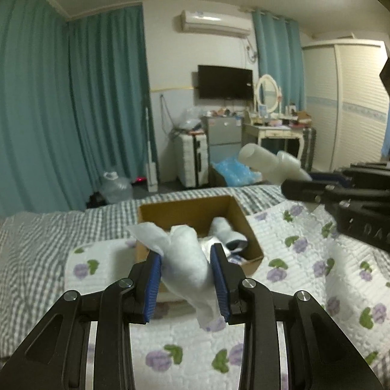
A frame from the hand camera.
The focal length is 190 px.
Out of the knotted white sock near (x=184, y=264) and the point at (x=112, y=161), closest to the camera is the knotted white sock near (x=184, y=264).
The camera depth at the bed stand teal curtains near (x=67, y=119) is 1454 mm.
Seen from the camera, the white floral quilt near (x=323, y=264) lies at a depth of 340 mm.
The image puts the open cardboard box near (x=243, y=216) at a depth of 359 mm.
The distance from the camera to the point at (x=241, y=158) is 150 mm.
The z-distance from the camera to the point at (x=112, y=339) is 41 mm.
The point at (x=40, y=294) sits 229 mm from the camera.
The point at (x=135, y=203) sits 576 mm from the camera.
